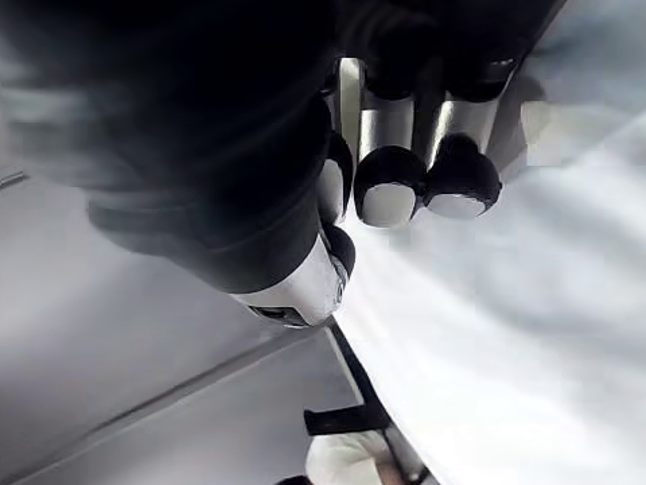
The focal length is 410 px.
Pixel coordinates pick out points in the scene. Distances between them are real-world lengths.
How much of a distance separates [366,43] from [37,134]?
0.081 meters

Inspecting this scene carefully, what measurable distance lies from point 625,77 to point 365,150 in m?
0.072

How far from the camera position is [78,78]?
45 millimetres

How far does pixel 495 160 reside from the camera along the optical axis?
0.145 meters

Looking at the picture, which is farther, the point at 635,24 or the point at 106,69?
the point at 635,24

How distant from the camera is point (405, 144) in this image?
0.438ft

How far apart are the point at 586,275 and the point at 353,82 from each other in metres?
0.101

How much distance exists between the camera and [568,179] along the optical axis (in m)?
0.126

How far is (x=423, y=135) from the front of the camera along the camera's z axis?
132mm

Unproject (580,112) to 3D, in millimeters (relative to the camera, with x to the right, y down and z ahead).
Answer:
(75, -38, 115)

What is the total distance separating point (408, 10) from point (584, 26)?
1.92 inches

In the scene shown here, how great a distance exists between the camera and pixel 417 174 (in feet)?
0.395

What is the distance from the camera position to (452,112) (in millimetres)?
119

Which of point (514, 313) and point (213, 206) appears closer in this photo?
point (213, 206)

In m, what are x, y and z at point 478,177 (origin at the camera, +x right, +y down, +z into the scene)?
(0.045, -0.019, 0.115)

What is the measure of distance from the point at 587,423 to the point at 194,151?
186 millimetres

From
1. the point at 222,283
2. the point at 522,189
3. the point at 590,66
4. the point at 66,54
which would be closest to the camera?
the point at 66,54

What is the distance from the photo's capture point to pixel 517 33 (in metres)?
0.100

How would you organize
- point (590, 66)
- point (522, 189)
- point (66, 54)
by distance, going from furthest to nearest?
1. point (522, 189)
2. point (590, 66)
3. point (66, 54)

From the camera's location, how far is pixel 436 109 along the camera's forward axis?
12.3 centimetres

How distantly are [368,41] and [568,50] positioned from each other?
0.056m

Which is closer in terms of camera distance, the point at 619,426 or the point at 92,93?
the point at 92,93

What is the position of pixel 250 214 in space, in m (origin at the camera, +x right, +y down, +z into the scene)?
(-0.011, -0.004, 0.063)
